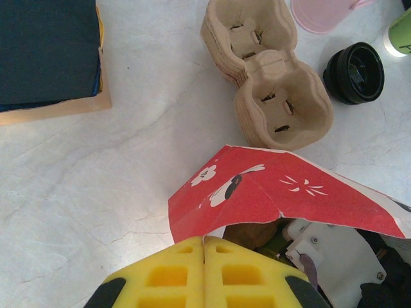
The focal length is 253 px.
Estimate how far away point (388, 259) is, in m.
0.200
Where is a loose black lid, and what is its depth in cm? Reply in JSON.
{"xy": [354, 72], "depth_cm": 39.4}
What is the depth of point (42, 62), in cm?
29.9
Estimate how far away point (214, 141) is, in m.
0.370
